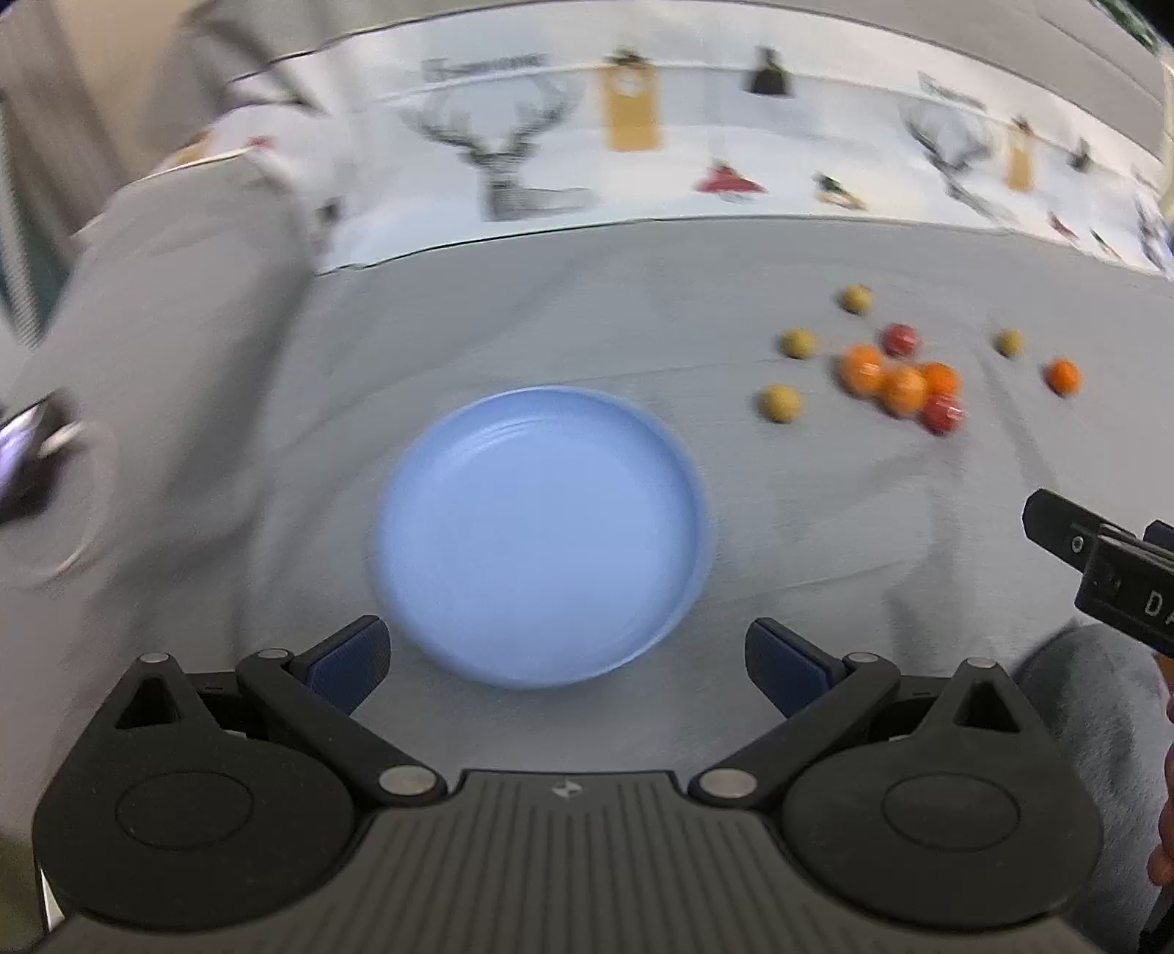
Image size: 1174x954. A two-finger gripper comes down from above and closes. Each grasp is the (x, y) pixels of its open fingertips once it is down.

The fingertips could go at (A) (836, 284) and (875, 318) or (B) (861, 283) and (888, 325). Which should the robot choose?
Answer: A

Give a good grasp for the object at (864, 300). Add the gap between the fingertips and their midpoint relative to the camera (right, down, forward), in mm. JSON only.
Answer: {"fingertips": [[834, 291], [877, 311]], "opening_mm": 46, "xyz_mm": [262, -174, 434]}

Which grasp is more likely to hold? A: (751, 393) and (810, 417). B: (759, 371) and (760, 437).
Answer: A

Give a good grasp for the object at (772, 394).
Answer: [[752, 398], [809, 410]]

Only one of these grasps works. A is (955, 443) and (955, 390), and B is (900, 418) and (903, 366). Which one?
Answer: B

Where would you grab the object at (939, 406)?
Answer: [[902, 360], [910, 429]]

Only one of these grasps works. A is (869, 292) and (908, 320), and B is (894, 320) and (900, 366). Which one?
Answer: B

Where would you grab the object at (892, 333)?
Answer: [[882, 324], [924, 355]]

